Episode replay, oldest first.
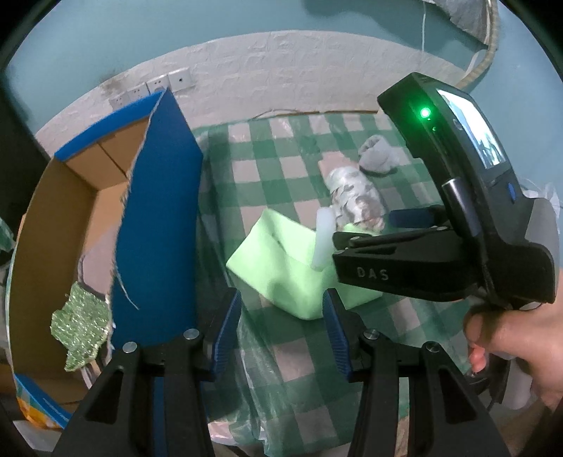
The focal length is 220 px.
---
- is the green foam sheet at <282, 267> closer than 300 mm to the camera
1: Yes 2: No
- 1
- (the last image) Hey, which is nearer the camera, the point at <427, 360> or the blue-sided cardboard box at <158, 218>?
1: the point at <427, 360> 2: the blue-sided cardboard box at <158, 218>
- 1
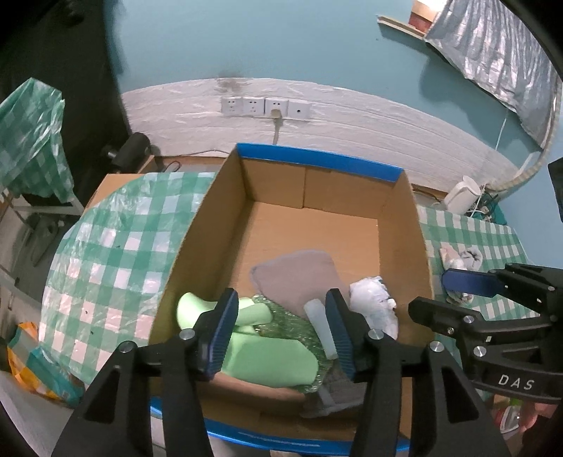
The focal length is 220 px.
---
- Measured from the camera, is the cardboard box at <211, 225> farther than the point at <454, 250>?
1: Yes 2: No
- 2
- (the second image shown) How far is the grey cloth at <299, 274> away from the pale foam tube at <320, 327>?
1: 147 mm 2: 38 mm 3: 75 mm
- 3
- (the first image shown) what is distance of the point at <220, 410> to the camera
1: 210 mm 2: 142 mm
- 2
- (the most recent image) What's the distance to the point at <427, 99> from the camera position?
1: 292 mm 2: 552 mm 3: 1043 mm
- 2
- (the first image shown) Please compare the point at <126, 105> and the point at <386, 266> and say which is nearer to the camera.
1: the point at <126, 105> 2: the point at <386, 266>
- 2
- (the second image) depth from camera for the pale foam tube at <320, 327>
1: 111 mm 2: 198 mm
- 2
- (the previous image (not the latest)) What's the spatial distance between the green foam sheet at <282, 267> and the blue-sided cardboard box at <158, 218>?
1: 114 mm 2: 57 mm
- 1
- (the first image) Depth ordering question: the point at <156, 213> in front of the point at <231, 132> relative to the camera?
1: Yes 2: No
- 1
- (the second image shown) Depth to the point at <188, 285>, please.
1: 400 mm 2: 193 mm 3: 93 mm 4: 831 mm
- 2
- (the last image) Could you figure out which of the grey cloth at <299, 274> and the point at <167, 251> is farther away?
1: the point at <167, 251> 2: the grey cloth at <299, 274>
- 1
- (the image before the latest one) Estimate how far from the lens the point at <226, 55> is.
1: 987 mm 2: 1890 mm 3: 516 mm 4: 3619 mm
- 3
